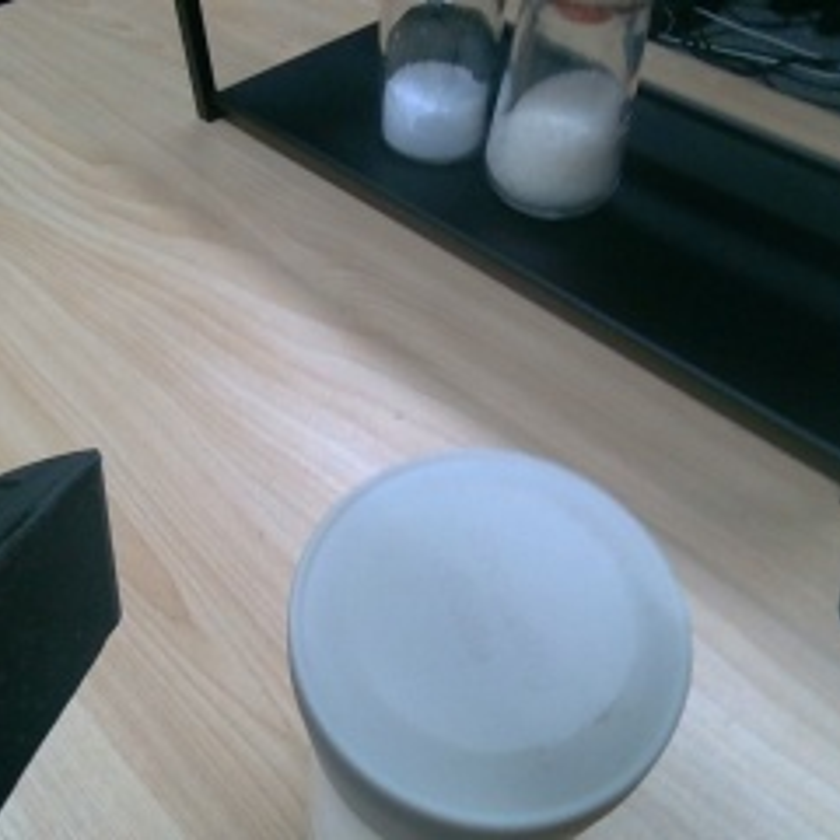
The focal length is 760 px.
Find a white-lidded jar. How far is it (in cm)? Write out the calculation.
Pixel: (491, 621)
Opposite edges: (292, 645), (687, 645)
Size in the image = 687 − 292 = 395 px
Actual size ≈ 6.0 cm
Distance = focal length × actual size / size in the image = 760 × 6.0 / 395 = 11.5 cm
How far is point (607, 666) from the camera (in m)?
0.113
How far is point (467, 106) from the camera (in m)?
0.392
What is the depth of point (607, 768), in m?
0.105
